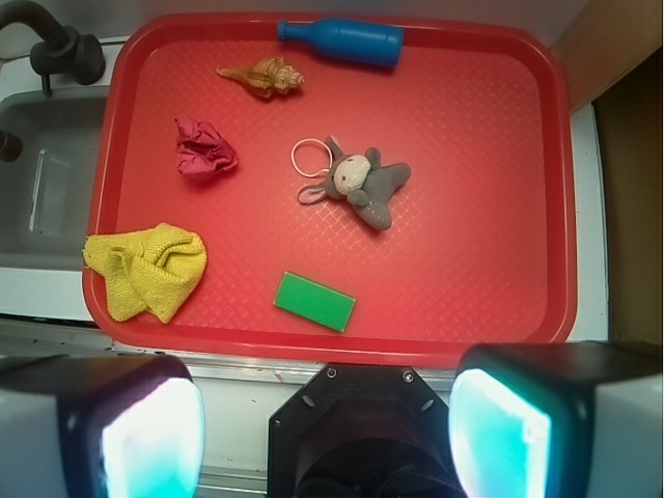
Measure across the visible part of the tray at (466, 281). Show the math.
Physical span ≈ 42.0 cm
Edge pixels: (96, 175), (572, 202)
Span in the image = sqrt((572 - 96)^2 + (202 - 175)^2) = 477 px
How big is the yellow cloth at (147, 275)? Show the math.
Physical span ≈ 8.1 cm
Edge pixels: (105, 283), (205, 266)
Span in the image = sqrt((205 - 105)^2 + (283 - 266)^2) = 101 px
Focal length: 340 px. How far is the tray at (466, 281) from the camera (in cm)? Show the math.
Distance from the camera = focal length * physical span / span in the image = 340 * 42.0 / 477 = 29.9 cm
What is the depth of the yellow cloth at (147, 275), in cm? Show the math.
Distance from the camera = focal length * physical span / span in the image = 340 * 8.1 / 101 = 27.3 cm
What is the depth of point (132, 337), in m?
0.281
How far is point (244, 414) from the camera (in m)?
0.285
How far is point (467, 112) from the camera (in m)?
0.304
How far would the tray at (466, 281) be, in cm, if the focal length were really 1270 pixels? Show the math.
Distance from the camera = focal length * physical span / span in the image = 1270 * 42.0 / 477 = 111.8 cm
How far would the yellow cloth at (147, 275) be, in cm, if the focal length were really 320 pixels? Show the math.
Distance from the camera = focal length * physical span / span in the image = 320 * 8.1 / 101 = 25.7 cm
